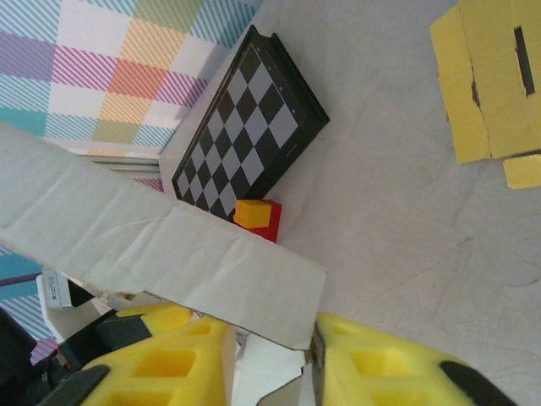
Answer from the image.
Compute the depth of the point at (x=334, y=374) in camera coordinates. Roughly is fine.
6 cm.

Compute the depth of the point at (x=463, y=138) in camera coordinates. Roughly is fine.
28 cm.

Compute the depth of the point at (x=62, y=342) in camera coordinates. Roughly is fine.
26 cm.

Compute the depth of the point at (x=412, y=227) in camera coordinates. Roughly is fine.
33 cm.

